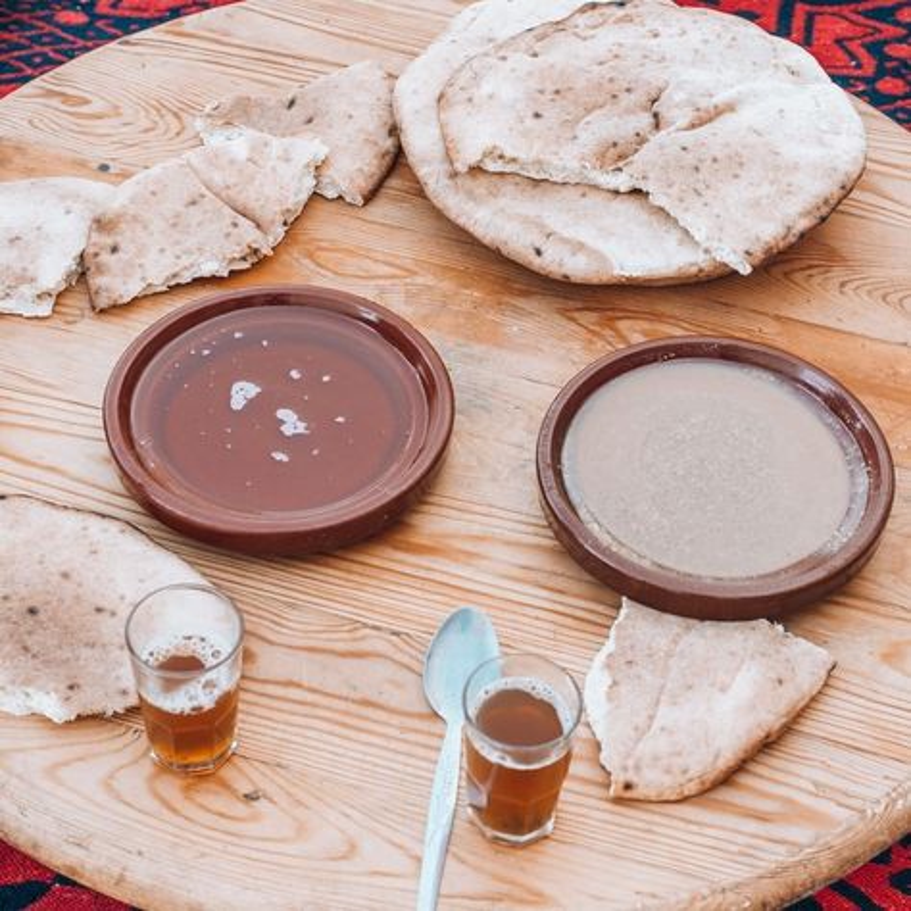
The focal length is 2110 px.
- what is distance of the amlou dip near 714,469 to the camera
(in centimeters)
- I'd say 105.1 cm.
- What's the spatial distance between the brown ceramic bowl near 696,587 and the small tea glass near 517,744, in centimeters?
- 13.4 cm or so.
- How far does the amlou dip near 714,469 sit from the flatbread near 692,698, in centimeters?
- Just about 14.7 cm.
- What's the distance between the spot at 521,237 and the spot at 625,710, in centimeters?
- It's about 32.6 cm.
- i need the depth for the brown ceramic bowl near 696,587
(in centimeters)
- Estimated at 97.9 cm.
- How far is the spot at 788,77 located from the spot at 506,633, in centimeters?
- The distance is about 43.3 cm.
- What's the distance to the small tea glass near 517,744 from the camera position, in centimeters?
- It's 89.6 cm away.
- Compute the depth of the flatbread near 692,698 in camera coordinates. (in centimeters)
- Around 94.8 cm.
